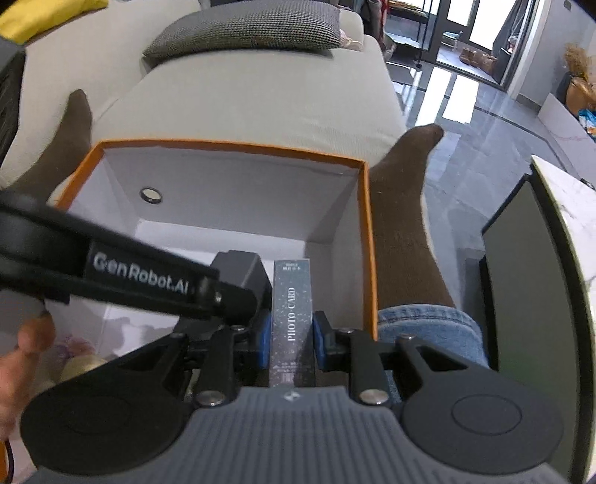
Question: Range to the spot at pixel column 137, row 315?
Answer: 22.3cm.

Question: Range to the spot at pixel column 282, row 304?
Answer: 13.5cm.

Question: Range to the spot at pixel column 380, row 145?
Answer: 37.4cm.

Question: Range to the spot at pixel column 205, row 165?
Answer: 19.8cm.

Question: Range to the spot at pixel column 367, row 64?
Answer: 54.8cm.

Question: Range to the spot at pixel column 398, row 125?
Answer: 41.7cm.

